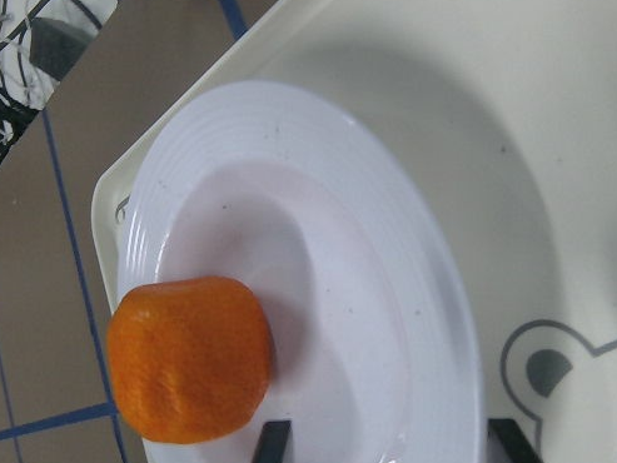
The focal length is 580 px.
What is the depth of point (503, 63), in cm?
19.0
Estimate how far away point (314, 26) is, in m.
0.244
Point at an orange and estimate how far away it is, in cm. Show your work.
Pixel: (188, 342)
Endpoints: (111, 371), (271, 350)
Size in pixels = sqrt((271 - 111)**2 + (371 - 350)**2) = 161 px
Actual size ~ 6.6 cm
Depth = focal length * actual size / size in pixels = 580 * 6.6 / 161 = 23.8 cm
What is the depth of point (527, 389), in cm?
19.7
